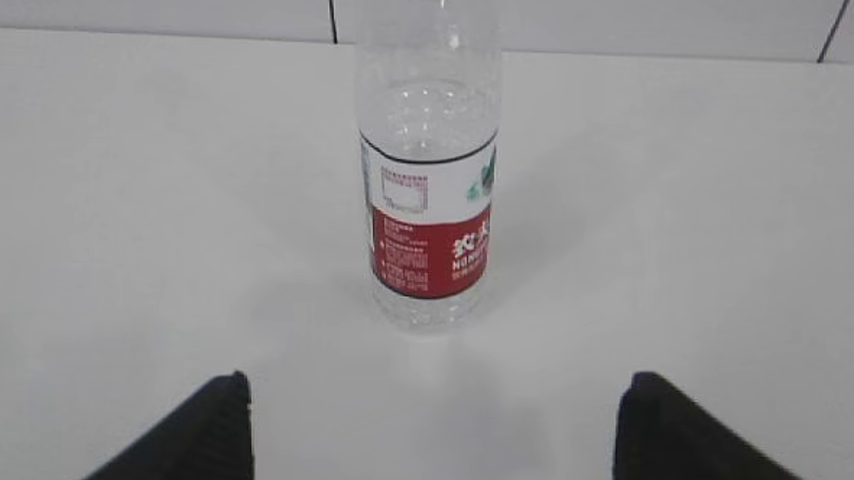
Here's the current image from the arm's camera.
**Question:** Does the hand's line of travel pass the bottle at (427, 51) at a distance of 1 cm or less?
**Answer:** Nope

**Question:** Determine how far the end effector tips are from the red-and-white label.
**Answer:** Roughly 19.6 cm

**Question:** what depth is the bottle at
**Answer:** Roughly 27.1 cm

